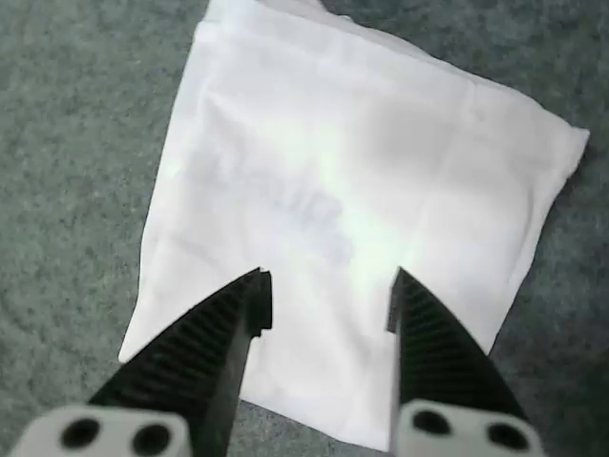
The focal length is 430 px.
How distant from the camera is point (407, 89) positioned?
183 millimetres

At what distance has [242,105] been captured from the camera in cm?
19.2

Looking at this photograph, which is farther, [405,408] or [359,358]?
[359,358]

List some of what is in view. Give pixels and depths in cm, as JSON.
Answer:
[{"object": "white shirt", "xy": [352, 190], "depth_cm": 19.2}]

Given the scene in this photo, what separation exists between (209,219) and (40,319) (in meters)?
0.109

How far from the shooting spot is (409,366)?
9.2 centimetres

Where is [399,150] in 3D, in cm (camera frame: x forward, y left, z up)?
(18.7, -4.1, 3.4)

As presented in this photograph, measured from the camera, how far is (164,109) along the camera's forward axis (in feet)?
0.645

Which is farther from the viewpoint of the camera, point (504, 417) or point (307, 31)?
point (307, 31)

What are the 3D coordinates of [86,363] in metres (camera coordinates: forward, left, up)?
(0.226, 0.114, -0.070)

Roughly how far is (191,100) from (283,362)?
0.130 m

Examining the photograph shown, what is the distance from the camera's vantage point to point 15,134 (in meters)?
0.209

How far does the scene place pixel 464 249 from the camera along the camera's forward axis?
0.623ft

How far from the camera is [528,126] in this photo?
0.587 ft

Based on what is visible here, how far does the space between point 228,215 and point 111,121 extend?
2.76 inches

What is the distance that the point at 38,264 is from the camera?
22.0 centimetres

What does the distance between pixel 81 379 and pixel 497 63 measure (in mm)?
250

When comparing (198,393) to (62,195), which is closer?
(198,393)
